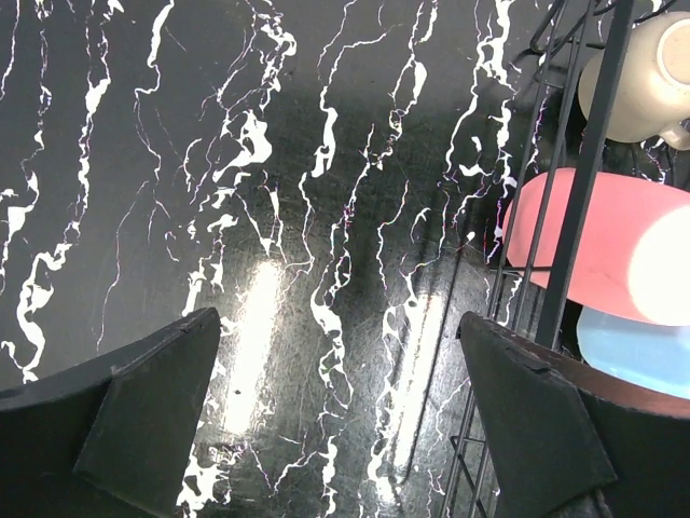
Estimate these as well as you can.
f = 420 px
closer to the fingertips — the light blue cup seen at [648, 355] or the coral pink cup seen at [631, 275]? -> The coral pink cup.
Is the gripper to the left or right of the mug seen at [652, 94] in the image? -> Left.
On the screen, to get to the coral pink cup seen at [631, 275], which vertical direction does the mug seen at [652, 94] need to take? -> Down.
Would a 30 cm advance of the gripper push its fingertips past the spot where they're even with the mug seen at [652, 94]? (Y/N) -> Y.
